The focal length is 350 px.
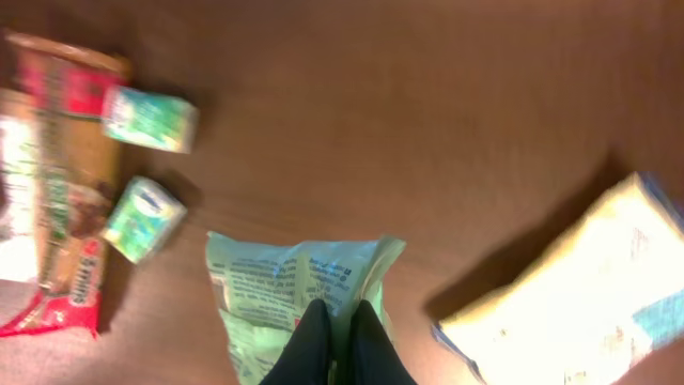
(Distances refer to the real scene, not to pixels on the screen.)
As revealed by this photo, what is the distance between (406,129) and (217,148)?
20.0 centimetres

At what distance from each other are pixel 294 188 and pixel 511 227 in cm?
22.1

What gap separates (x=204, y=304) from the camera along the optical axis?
0.380m

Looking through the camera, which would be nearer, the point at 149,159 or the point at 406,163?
the point at 406,163

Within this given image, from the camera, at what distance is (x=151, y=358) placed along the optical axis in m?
0.391

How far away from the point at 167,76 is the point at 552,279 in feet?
1.432

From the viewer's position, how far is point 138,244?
0.359 meters

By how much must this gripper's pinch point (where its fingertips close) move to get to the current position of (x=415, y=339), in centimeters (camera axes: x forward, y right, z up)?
(26.1, 7.9, -11.8)

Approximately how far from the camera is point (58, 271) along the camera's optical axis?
0.344 meters

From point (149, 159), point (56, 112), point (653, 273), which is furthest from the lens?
point (149, 159)

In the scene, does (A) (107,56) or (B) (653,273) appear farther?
(A) (107,56)

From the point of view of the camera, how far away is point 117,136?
1.145 ft

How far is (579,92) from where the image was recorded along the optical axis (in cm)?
32.8

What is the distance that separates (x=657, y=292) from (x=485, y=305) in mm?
147

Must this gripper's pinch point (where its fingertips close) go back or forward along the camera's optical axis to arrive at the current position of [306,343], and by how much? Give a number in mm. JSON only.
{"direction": "back", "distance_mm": 26}

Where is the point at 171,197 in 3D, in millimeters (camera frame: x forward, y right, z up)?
(370, -179, -6)

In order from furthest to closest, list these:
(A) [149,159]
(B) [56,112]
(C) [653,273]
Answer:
(A) [149,159]
(B) [56,112]
(C) [653,273]

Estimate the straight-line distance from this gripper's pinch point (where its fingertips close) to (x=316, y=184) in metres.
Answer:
0.270

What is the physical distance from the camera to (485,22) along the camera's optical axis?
1.100 feet

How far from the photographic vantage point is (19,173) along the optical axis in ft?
1.148

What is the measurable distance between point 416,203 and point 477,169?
0.068 metres

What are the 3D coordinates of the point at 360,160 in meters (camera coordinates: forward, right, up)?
(0.354, 0.022, 0.031)

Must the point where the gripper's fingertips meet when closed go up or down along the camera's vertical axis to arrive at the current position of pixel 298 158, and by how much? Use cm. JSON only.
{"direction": "up", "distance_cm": 6.9}

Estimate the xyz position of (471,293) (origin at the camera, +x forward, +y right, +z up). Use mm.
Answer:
(347, 133, -103)

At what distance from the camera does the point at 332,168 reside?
0.358 metres

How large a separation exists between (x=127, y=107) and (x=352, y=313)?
352 millimetres
